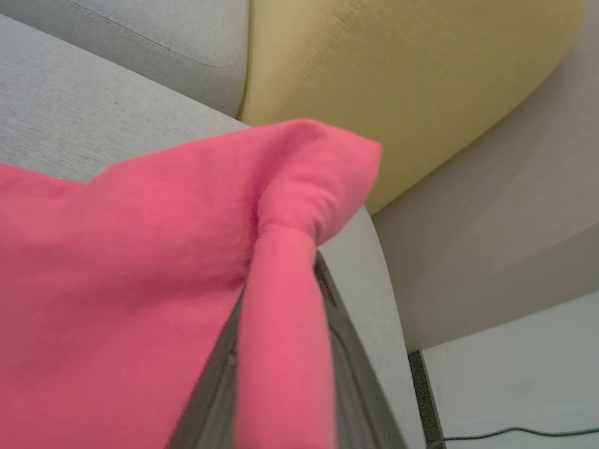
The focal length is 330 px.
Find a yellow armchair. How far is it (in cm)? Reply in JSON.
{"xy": [403, 50], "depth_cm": 37.4}
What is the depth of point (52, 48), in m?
0.28
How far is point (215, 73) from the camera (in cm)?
46.9
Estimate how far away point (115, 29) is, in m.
0.39
